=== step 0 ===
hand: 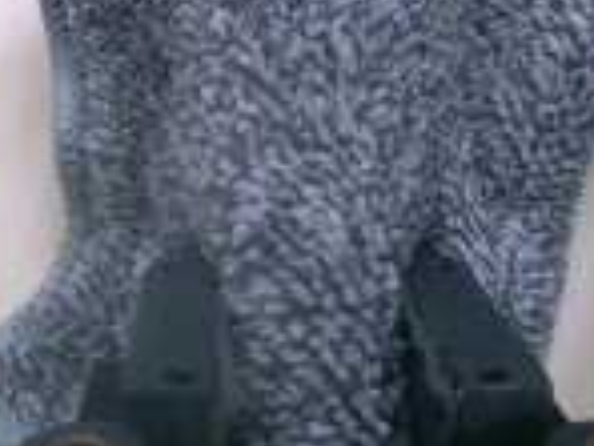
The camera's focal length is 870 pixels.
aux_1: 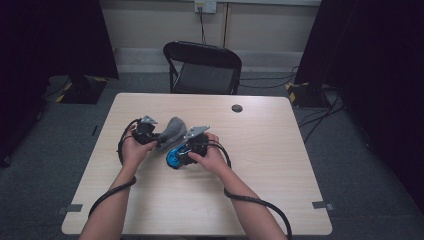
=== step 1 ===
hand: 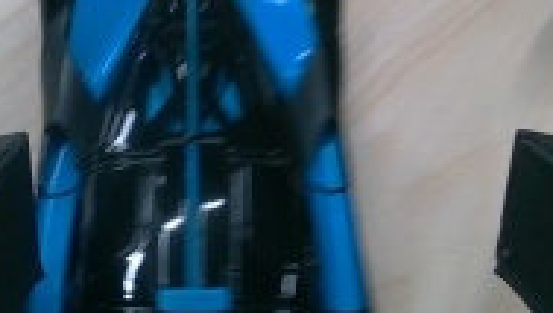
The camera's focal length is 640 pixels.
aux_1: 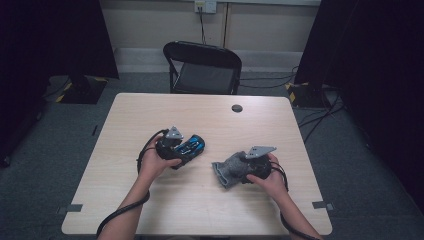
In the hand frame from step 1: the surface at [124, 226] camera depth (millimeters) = 114
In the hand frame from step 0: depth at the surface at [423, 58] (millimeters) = 98
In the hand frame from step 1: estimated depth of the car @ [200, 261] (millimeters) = 111
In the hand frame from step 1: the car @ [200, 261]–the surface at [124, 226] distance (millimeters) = 15
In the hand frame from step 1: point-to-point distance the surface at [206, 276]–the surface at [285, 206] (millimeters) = 20
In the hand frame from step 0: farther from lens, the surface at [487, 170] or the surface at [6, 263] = surface at [6, 263]
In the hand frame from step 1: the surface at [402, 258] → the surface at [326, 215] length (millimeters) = 35
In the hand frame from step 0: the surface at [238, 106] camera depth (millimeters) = 90
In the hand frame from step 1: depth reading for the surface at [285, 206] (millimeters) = 119
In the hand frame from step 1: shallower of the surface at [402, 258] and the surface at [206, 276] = surface at [206, 276]
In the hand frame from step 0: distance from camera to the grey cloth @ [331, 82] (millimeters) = 92
